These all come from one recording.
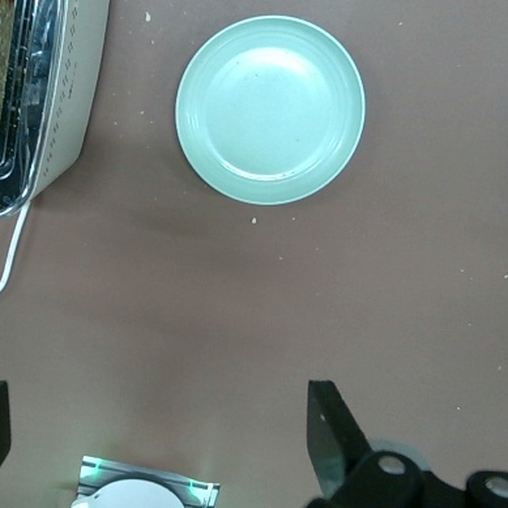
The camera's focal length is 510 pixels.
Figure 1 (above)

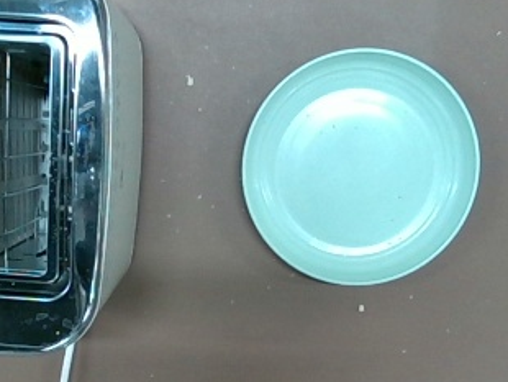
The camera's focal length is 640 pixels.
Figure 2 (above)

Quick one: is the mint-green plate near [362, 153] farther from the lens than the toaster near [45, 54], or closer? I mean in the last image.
Farther
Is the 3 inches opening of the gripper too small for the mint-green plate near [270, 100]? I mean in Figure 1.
Yes
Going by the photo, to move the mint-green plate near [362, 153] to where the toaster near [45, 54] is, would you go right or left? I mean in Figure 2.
Left
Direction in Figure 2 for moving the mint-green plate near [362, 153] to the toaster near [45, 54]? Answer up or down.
Up
